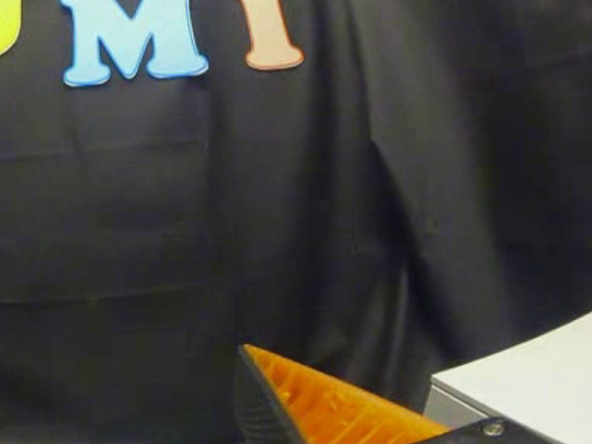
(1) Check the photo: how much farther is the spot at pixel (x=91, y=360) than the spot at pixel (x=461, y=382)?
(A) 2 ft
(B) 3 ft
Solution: A
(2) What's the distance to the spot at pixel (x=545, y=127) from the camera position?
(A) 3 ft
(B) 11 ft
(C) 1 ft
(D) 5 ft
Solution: A
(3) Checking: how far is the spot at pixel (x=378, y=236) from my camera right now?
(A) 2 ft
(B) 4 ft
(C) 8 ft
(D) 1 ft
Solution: B
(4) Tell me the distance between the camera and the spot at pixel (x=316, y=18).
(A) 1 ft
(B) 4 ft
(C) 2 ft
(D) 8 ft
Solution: B
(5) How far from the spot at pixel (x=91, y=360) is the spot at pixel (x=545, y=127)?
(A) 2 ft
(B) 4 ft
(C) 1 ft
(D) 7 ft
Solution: B
